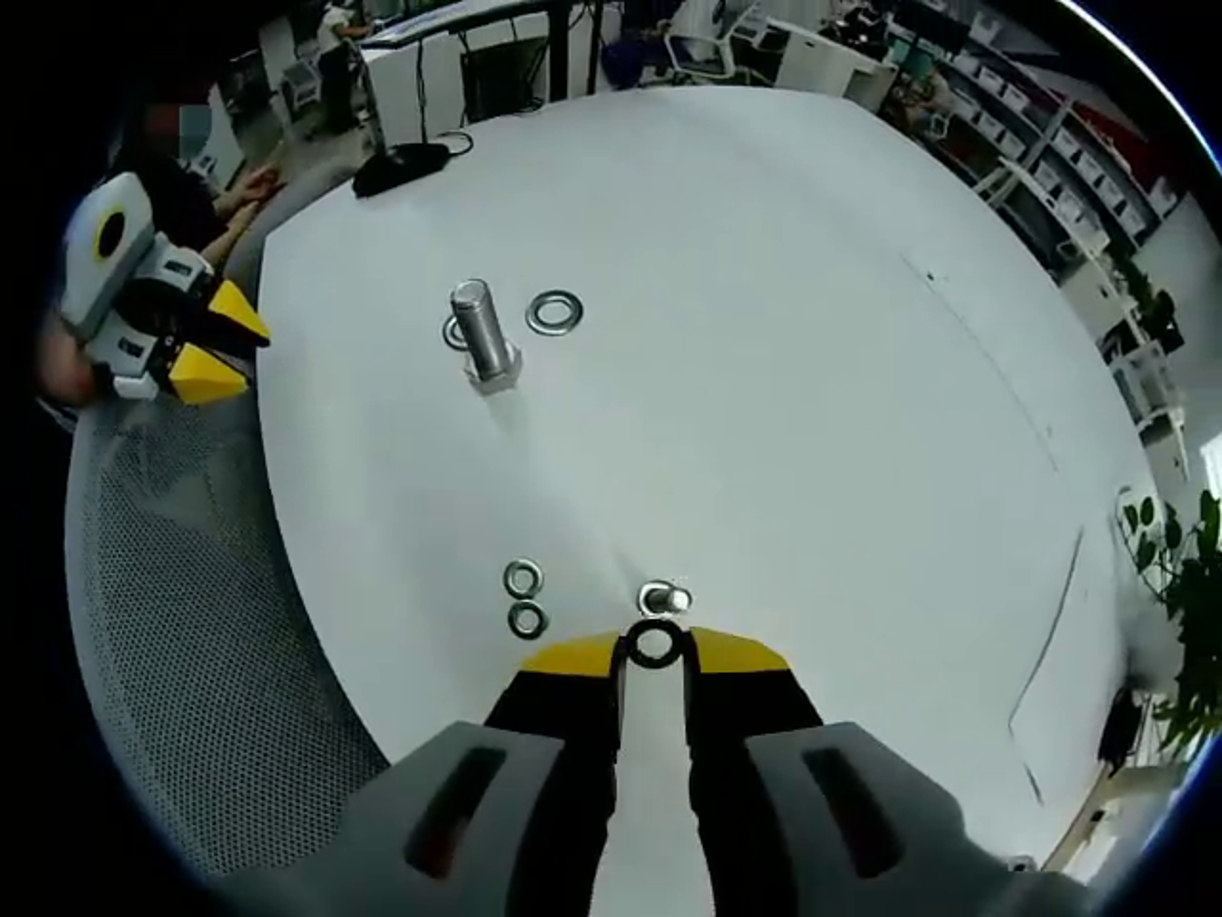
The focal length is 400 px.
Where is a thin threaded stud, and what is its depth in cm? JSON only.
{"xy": [663, 600], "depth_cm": 18.9}
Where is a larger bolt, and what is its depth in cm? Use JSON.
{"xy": [480, 333], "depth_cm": 18.1}
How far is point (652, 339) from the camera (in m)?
0.243
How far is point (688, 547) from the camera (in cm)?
20.0
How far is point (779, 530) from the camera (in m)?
0.207
